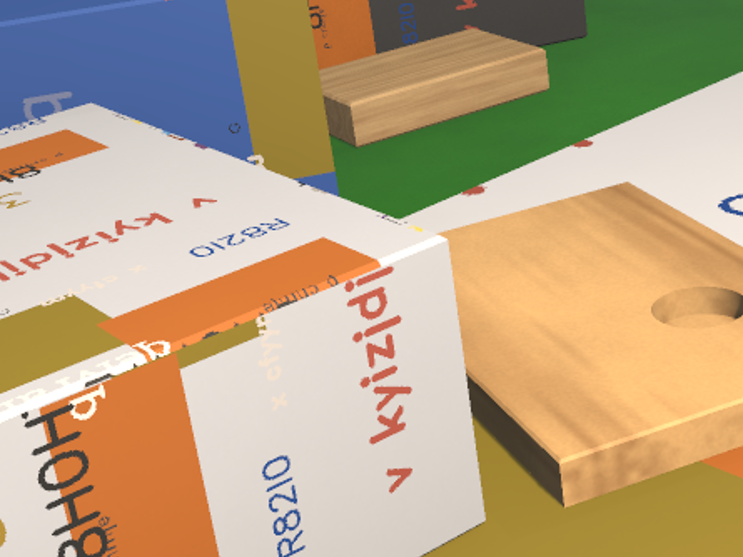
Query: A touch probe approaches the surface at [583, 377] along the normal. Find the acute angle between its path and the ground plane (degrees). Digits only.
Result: 90
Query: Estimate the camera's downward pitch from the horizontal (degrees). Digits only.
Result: 23
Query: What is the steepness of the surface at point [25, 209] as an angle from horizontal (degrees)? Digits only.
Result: 0
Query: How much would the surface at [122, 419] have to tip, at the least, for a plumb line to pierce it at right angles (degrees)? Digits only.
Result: 90
